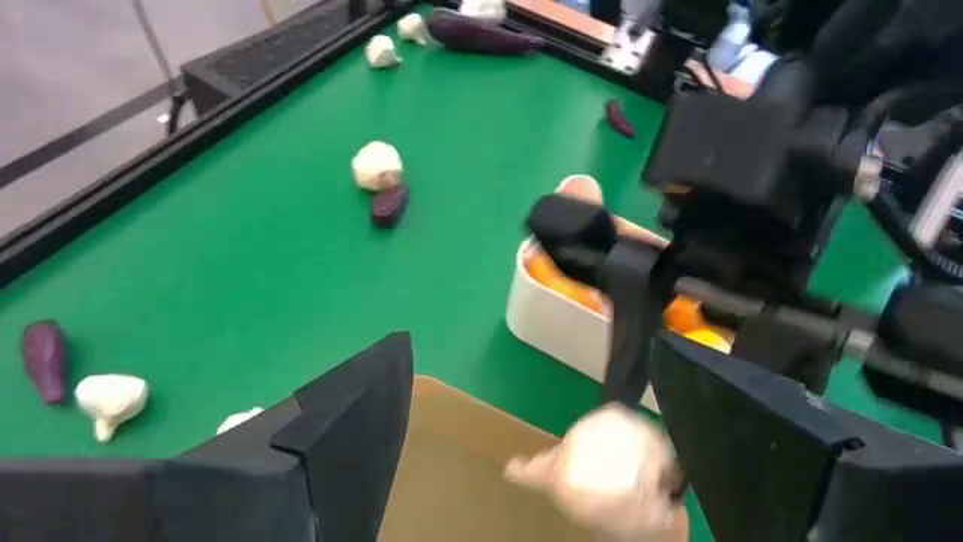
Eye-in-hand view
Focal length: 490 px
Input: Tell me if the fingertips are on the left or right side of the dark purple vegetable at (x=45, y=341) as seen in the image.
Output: Right.
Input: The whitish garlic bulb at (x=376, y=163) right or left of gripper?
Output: Left.
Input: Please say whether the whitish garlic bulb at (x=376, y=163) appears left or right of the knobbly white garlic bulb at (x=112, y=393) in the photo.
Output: Right.
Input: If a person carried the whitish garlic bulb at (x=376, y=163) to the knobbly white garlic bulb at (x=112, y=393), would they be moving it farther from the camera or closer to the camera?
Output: Closer.
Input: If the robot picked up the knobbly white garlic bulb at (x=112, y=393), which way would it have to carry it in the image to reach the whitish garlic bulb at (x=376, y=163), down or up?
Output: Up.
